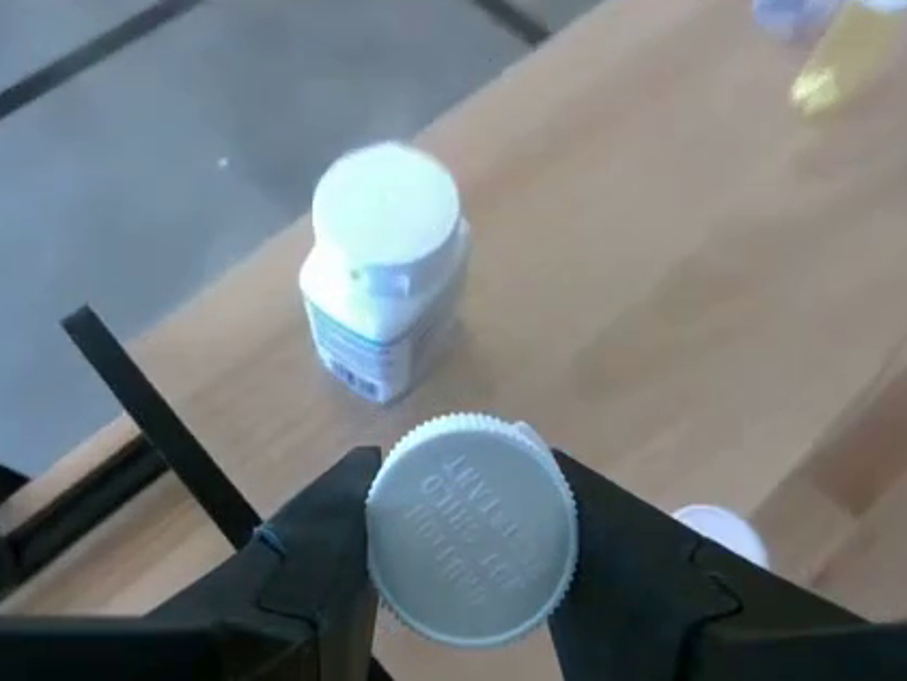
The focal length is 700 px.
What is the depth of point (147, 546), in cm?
37.6
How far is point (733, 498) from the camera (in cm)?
23.7
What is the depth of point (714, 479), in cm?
24.0
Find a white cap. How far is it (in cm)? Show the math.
Pixel: (468, 505)
Edge pixels: (471, 414), (471, 647)
Span in the image = 647 - 414 = 233 px
True span ≈ 2.8 cm
Distance = focal length * true span / span in the image = 700 * 2.8 / 233 = 8.4 cm
